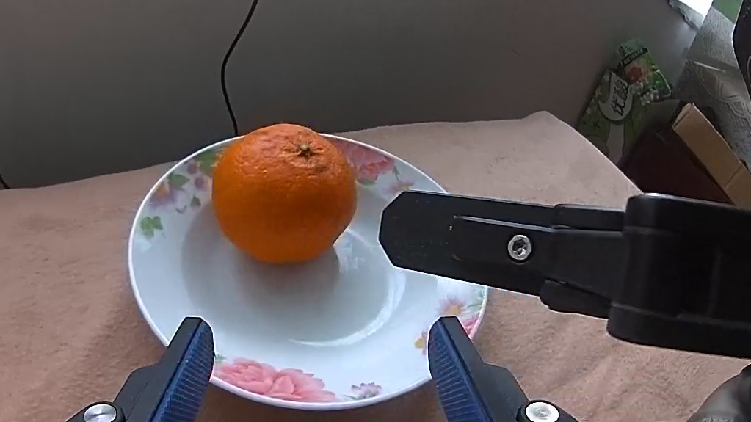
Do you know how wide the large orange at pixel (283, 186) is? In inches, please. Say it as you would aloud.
three inches
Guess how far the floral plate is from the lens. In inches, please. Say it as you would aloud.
eight inches
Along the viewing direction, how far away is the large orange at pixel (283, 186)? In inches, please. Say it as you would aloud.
eight inches
